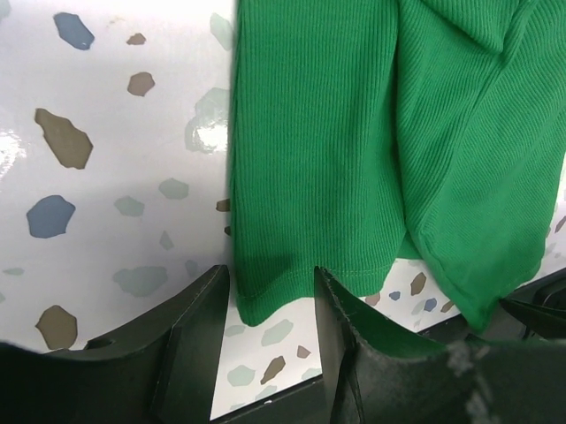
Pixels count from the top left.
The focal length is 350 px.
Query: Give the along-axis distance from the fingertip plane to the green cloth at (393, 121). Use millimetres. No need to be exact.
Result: Around 53 millimeters
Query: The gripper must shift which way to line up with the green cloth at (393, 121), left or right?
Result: Right
